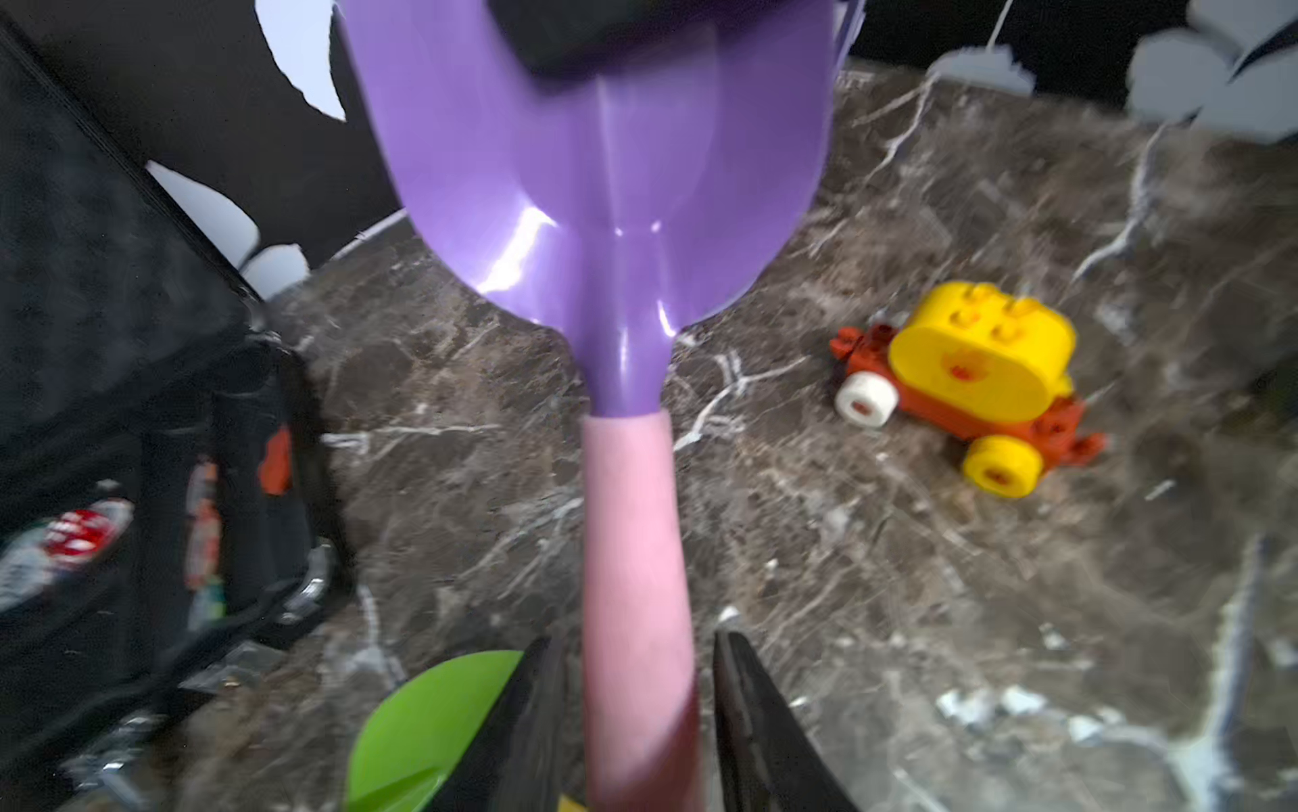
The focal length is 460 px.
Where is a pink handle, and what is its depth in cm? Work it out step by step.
Position in the image: (635, 563)
Opposite edges: (583, 616), (689, 610)
Apparent size = √((689 - 583)² + (616 - 610)²) = 106 px
Actual size ≈ 1.8 cm
Depth = focal length × actual size / apparent size = 460 × 1.8 / 106 = 7.8 cm
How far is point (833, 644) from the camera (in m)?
0.196
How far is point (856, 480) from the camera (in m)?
0.234
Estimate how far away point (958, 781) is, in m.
0.166
